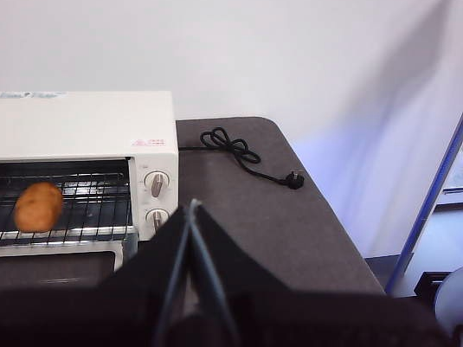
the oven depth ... 0.637 m
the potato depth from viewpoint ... 0.564 m
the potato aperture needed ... 0.065 m
